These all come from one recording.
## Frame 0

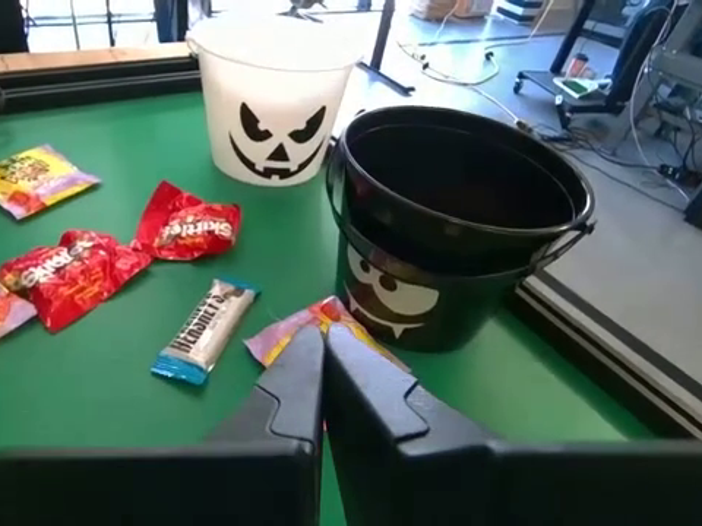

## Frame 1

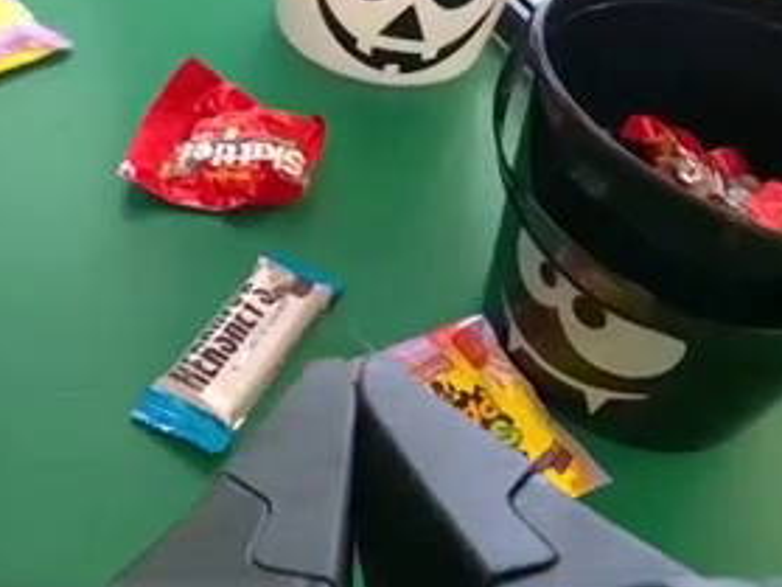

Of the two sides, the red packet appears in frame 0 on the left.
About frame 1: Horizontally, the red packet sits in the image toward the left.
